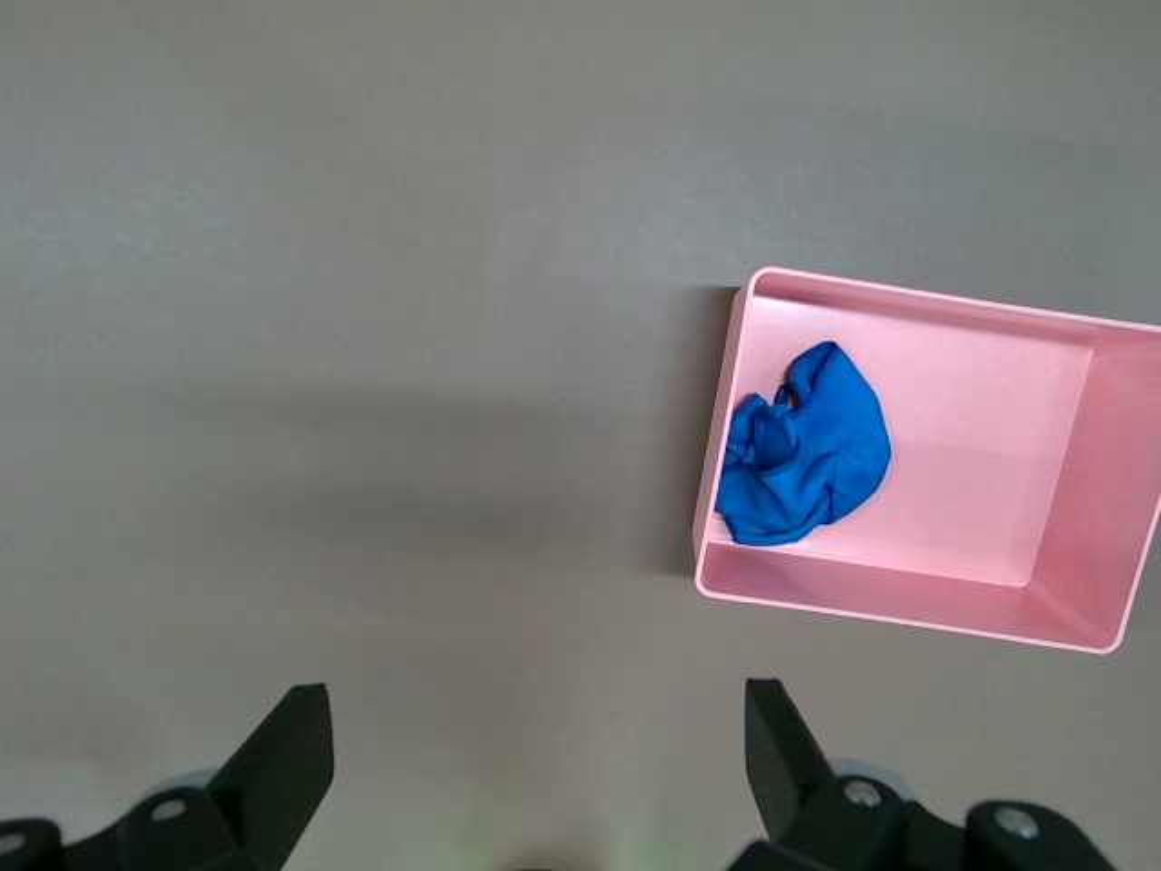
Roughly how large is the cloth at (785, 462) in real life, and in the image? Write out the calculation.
True size ≈ 16.1 cm
Endpoints: (720, 511), (877, 396)
Size in the image = √((877 − 720)² + (511 − 396)²) = 195 px
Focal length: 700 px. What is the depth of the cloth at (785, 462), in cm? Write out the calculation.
Distance = focal length × true size ÷ size in the image = 700 × 16.1 ÷ 195 = 57.8 cm
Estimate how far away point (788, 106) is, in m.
0.55
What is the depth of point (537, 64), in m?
0.55
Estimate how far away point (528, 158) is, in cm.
56.7
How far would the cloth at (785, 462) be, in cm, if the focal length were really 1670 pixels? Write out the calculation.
Distance = focal length × true size ÷ size in the image = 1670 × 16.1 ÷ 195 = 137.9 cm
